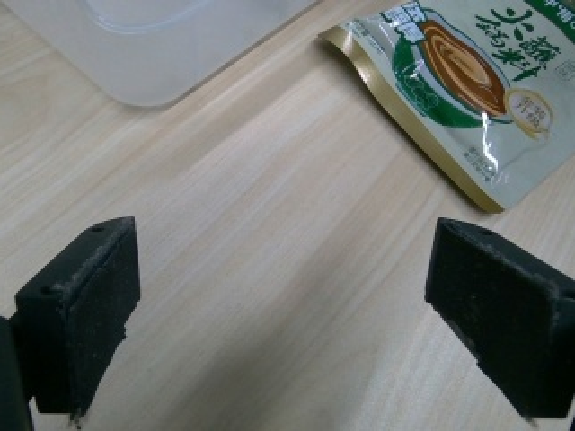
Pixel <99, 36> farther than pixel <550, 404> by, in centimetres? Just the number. 4.9
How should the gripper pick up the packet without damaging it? Gently, by its sealed edge.
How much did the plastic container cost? Can't tell from the photo.
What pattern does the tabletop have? Pale wood grain.
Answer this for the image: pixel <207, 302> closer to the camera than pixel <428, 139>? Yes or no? Yes.
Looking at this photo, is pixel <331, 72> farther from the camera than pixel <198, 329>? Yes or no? Yes.
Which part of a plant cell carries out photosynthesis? The chloroplast.
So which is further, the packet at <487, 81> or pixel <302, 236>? packet at <487, 81>
